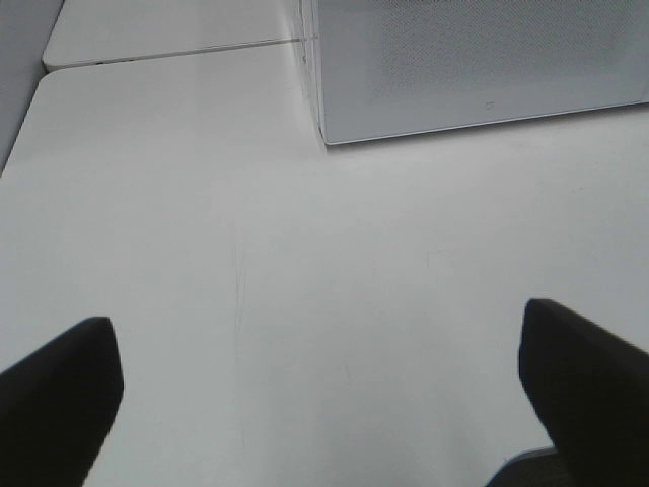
(1) Where is the microwave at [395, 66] left-right relative to the gripper fingers, and how far? Give it in millimeters. Format: JSON Use signs: + is right.
Solution: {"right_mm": 72}
(2) Going by the picture from the wrist, should the gripper shift up or shift down to point at the microwave? Format: JSON
Solution: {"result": "up"}
(3) how much further forward from the fingertips to the microwave
Give it in millimeters. Format: JSON
Solution: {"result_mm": 374}
